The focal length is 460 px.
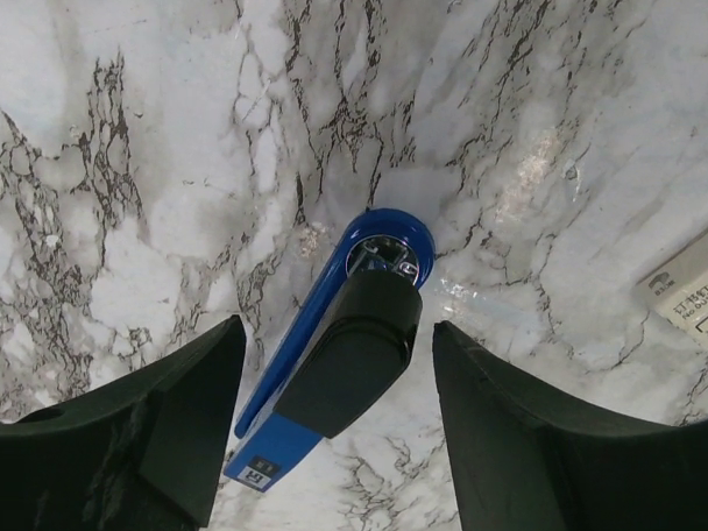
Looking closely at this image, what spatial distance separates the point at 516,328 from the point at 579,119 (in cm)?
8.7

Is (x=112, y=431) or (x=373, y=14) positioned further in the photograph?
(x=373, y=14)

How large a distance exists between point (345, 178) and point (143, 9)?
0.284ft

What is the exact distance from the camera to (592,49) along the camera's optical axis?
5.51 inches

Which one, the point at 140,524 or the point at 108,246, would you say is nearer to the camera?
the point at 140,524

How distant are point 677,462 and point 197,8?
0.17 m

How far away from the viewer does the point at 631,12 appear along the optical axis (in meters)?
0.13

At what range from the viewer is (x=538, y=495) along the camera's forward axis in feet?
0.21

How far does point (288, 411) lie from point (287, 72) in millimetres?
117

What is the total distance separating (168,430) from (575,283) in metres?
0.16

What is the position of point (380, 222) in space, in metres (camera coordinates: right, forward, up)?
(0.010, 0.171, 0.016)

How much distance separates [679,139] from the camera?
0.488ft

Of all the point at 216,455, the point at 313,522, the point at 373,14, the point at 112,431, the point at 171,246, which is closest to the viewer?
the point at 112,431

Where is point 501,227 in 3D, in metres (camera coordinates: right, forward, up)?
(0.056, 0.172, 0.014)

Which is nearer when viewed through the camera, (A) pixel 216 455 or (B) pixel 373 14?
(A) pixel 216 455

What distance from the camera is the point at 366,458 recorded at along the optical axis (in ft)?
0.81

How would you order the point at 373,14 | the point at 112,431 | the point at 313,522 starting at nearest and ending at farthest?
the point at 112,431 < the point at 373,14 < the point at 313,522

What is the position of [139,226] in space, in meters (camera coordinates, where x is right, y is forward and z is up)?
(-0.091, 0.193, 0.016)

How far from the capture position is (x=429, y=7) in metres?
0.14

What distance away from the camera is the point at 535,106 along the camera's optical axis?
15.0 centimetres

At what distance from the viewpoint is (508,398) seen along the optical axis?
0.08 m

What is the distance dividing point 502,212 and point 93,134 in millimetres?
158

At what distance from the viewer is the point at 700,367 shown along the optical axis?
0.626 feet
